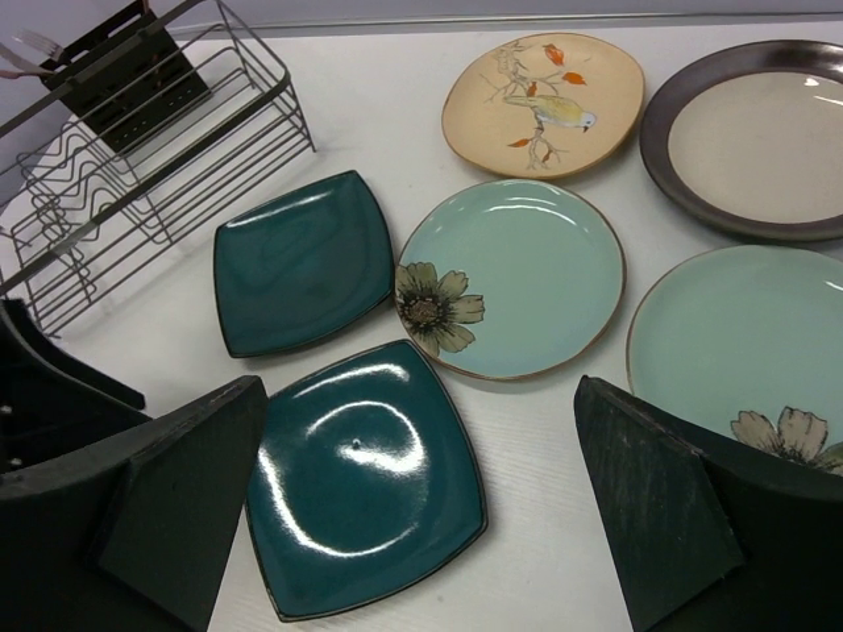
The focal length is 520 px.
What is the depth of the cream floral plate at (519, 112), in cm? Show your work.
Physical span ≈ 19.7 cm
Edge pixels: (444, 105), (642, 105)
Apparent span = 642 − 444 = 198 px
Distance from the camera = focal length × physical span / apparent span = 520 × 19.7 / 198 = 51.7 cm
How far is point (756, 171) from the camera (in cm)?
43.9
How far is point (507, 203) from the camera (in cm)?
49.8
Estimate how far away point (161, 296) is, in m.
0.565
